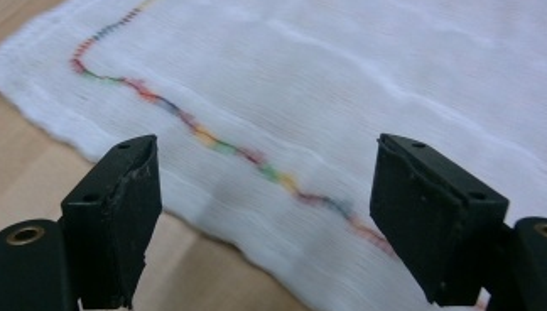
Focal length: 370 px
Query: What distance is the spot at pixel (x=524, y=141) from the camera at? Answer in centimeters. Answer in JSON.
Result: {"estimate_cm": 15.3}
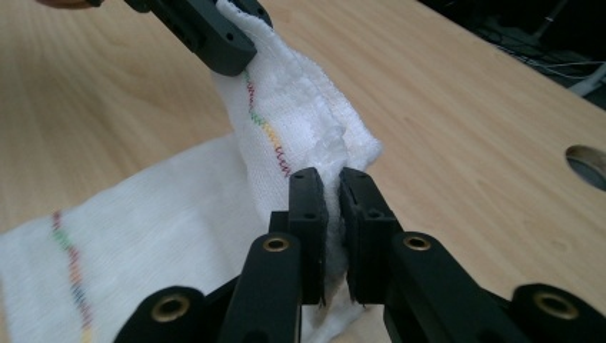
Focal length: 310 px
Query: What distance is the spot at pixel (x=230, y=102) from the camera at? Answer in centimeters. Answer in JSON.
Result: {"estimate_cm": 14.1}
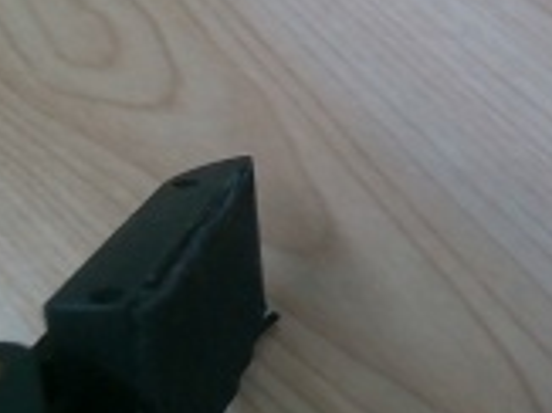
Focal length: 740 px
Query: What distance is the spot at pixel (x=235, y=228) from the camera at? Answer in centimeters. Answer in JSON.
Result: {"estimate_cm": 8.3}
